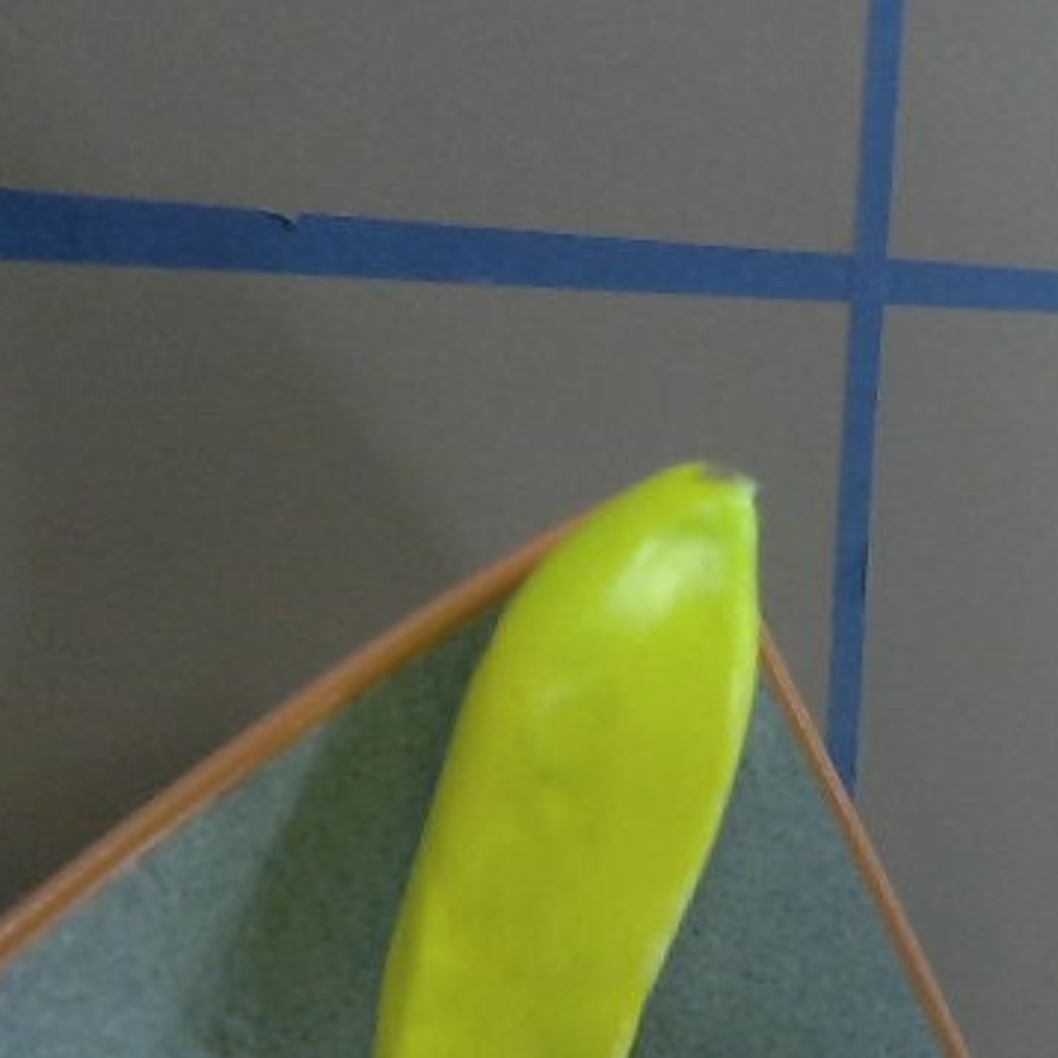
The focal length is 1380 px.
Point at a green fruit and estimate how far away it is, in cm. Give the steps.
Pixel: (582, 798)
Edges: (437, 799), (698, 877)
Apparent span = √((698 - 437)² + (877 - 799)²) = 272 px
Real span ≈ 3.4 cm
Depth = focal length · real span / apparent span = 1380 · 3.4 / 272 = 17.2 cm
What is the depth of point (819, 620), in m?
0.309
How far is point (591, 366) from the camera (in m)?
0.264
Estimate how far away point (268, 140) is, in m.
0.222
